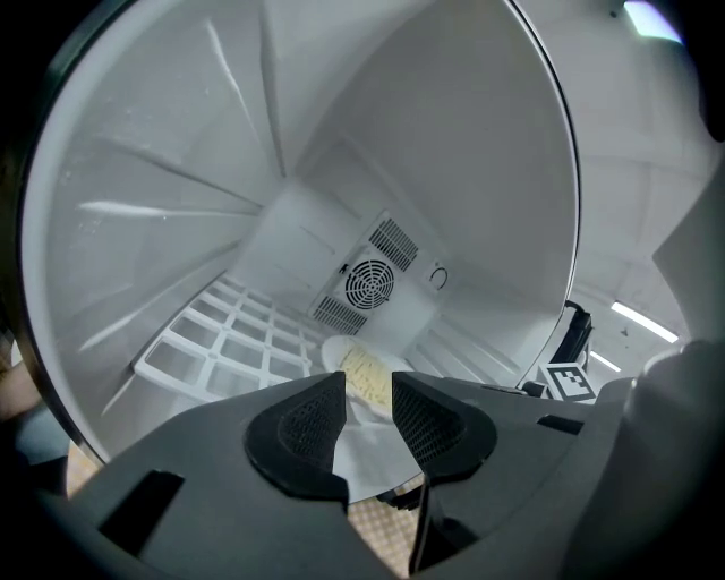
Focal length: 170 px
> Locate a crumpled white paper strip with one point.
There isn't a crumpled white paper strip in this view.
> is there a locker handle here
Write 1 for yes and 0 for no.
0
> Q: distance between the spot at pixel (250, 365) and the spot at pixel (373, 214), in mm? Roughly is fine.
222mm
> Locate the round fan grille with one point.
(370, 280)
